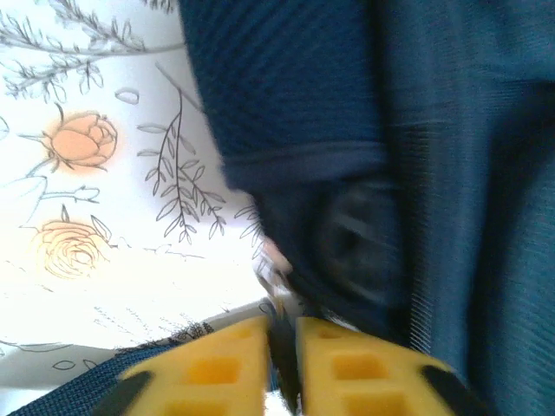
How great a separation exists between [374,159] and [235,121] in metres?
0.037

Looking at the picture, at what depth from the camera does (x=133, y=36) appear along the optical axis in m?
0.105

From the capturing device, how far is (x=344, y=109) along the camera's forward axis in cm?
8.4

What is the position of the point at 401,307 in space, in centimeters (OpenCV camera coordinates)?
(2.9, 2.4, 8.1)

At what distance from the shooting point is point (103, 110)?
0.107 metres

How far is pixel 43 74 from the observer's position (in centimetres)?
10.1

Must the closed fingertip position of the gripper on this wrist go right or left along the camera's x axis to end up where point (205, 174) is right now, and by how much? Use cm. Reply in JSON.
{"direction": "left", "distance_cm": 2.8}

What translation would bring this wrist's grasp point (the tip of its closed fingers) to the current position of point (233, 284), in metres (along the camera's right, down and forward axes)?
(-0.020, -0.005, 0.036)

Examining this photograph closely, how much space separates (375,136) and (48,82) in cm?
9.8

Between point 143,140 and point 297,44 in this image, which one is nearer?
point 297,44

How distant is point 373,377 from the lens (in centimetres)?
7.1

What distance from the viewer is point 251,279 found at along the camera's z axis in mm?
131

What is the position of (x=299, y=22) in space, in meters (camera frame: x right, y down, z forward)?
(0.005, -0.044, 0.080)

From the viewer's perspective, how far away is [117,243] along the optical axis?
0.383ft

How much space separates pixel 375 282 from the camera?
0.262 feet

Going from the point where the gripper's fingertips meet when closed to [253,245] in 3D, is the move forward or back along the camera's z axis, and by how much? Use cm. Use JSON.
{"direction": "forward", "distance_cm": 3.5}

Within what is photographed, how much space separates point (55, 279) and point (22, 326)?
0.020 m

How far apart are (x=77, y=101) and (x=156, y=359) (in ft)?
0.272

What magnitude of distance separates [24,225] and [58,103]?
0.041m

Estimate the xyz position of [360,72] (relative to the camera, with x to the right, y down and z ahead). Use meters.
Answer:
(0.020, -0.034, 0.083)

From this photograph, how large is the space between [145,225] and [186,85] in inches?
1.97

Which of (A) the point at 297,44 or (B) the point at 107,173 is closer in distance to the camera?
(A) the point at 297,44

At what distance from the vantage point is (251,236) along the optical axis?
127mm

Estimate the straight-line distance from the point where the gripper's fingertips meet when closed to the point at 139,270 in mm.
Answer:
60
